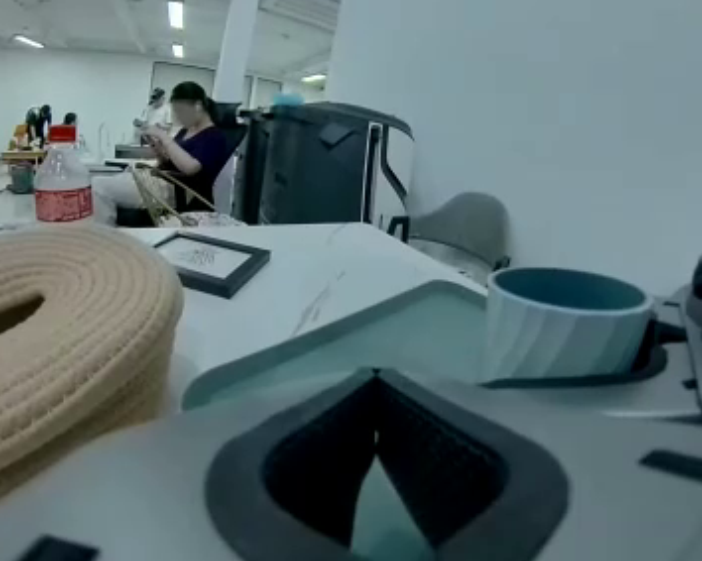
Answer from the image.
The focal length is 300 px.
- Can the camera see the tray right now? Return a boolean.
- True
